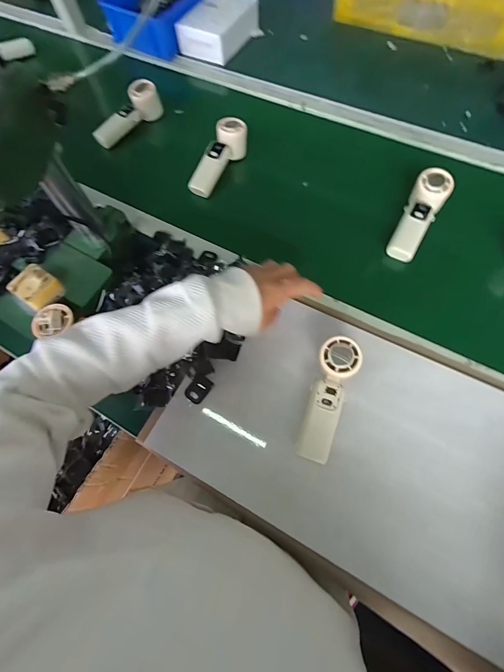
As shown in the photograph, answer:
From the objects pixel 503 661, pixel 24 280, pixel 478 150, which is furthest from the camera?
pixel 478 150

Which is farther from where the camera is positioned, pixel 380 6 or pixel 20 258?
pixel 380 6

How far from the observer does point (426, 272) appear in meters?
0.57

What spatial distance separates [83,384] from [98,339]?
0.05 meters

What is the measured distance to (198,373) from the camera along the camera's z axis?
48.9 centimetres

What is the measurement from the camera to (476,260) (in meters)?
0.56

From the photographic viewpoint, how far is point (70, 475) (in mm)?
585

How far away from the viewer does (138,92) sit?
691 mm

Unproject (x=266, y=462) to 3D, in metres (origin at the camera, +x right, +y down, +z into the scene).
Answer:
(0.020, 0.174, 0.455)

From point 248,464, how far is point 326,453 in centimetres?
10.6

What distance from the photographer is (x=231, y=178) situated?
0.71 m

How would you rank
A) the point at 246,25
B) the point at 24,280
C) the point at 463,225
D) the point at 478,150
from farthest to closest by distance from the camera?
the point at 246,25 → the point at 478,150 → the point at 463,225 → the point at 24,280

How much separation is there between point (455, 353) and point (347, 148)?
45.1cm

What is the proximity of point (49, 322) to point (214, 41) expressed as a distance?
731mm

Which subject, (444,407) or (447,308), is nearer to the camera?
(444,407)

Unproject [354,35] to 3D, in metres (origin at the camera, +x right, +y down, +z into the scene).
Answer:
(0.252, -0.739, 0.813)

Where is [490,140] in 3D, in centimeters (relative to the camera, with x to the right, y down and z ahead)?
(47.1, -38.7, 65.4)

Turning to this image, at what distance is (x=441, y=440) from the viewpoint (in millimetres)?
445

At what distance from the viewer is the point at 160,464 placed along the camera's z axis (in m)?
0.75

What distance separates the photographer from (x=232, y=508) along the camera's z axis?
477mm

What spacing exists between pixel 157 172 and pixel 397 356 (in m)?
0.62

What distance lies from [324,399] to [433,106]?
0.70 meters

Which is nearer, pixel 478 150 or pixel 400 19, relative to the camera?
pixel 478 150
